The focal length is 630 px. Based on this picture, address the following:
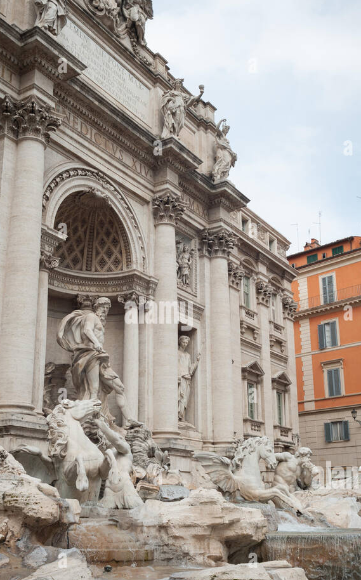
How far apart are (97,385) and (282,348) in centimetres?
1367

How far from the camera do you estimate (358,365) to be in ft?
100

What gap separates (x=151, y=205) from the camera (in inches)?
741

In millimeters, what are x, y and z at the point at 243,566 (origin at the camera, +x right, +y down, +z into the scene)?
(703, 3074, 6860)

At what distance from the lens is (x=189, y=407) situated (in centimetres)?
1915

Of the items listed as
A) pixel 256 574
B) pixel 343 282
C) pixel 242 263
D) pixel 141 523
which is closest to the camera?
pixel 256 574

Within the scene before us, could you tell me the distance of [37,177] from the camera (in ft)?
46.0

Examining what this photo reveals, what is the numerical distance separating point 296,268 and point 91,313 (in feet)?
71.9

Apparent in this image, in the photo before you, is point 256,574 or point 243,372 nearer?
point 256,574

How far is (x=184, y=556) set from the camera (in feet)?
27.7

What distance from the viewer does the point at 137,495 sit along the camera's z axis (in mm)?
10308

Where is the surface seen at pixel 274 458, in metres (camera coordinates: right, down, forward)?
(2.24, 4.00, 14.88)

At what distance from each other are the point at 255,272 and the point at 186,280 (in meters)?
6.76

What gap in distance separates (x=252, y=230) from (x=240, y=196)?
523 cm

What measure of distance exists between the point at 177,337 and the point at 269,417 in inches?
302

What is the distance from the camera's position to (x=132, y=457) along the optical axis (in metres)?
14.4

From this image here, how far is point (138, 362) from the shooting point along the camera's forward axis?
1721cm

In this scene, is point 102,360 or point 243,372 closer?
point 102,360

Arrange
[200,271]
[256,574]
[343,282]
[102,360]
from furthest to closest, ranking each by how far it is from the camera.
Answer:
1. [343,282]
2. [200,271]
3. [102,360]
4. [256,574]

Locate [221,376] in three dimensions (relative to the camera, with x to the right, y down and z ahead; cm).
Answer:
(130, 272, 1982)

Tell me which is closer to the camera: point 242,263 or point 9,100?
point 9,100

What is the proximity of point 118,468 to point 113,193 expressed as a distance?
898 centimetres

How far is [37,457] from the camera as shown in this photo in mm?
11316
